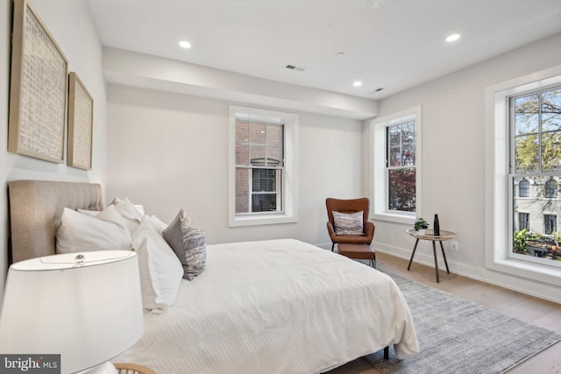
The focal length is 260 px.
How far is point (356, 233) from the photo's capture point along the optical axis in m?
3.93

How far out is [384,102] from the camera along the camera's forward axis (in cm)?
459

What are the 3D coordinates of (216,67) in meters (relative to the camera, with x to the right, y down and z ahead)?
(-0.83, -1.55, 3.37)

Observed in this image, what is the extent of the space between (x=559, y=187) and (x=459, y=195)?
0.92 metres

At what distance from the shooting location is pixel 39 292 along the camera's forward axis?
543mm

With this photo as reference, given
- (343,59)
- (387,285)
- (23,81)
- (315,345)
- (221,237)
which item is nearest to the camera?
(23,81)

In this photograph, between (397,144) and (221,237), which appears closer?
(221,237)

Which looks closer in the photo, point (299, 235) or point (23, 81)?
point (23, 81)

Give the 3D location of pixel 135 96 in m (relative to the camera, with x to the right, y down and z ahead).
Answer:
(-1.84, -1.15, 3.32)

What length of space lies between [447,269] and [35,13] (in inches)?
176

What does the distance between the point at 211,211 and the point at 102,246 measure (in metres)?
2.58

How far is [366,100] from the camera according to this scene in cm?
460

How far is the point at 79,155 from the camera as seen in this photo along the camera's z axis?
188cm

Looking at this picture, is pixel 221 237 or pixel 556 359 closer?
pixel 556 359

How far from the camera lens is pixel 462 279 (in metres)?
3.28

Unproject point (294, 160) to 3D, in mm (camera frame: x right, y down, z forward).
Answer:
(240, -437, 4344)

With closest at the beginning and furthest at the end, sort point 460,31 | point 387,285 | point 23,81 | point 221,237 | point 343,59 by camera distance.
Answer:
point 23,81 < point 387,285 < point 460,31 < point 343,59 < point 221,237

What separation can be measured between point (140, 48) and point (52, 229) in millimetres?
2596

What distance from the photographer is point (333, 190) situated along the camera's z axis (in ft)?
15.6

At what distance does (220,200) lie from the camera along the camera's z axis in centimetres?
379

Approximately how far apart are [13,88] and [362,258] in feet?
11.2

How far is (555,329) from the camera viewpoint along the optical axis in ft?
7.07

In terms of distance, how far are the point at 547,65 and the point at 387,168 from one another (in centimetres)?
245
